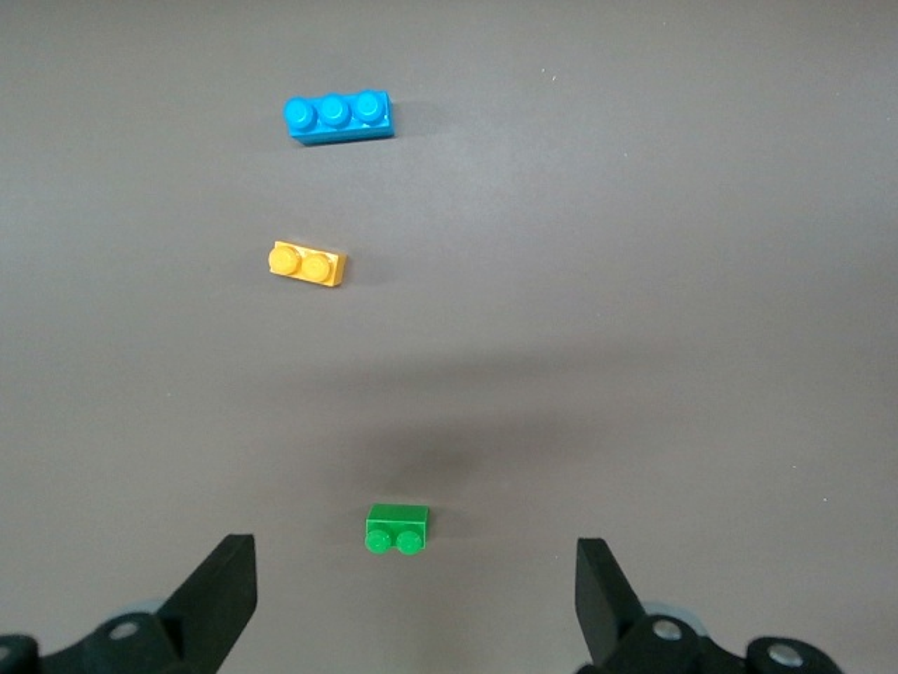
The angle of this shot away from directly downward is 9°.
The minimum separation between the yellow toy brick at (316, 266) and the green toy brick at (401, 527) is 0.242 meters.
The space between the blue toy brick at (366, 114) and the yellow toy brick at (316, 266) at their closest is 0.094 meters.
